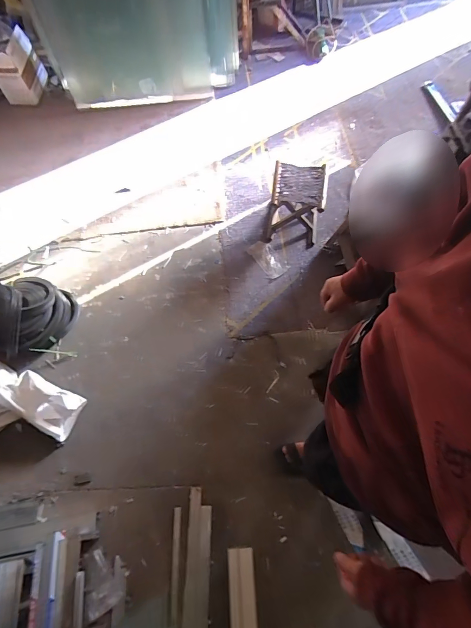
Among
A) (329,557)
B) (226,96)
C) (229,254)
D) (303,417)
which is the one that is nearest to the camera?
(329,557)

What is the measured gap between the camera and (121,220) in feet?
5.560

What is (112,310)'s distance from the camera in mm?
1527

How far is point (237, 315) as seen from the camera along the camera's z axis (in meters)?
1.482

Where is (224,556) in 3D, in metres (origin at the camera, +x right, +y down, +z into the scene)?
(-0.035, 0.804, 1.115)

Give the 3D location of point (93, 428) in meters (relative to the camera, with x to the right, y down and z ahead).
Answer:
(-0.553, 0.447, 1.311)

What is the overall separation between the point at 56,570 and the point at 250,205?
1.645 metres

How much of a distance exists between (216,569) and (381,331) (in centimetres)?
111.0

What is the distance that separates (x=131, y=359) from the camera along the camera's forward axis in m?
1.416

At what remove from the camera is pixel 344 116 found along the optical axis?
6.586ft

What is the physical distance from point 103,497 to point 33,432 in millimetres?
383

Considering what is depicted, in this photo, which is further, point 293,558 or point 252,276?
point 252,276

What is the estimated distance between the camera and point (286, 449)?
1.236 m

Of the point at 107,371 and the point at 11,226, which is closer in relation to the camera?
the point at 107,371

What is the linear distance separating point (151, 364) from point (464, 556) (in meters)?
1.283

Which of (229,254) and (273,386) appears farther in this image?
(229,254)

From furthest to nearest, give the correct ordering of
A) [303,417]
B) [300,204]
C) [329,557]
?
[300,204] > [303,417] > [329,557]

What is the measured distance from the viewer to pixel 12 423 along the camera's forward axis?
1.329 m

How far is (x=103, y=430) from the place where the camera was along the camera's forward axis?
1308 mm

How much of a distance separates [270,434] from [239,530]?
0.334 m

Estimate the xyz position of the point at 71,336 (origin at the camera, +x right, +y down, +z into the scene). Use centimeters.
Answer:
(-71.3, 9.8, 146.7)

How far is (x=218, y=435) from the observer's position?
128.8 cm

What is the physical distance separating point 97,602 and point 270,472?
2.195 feet
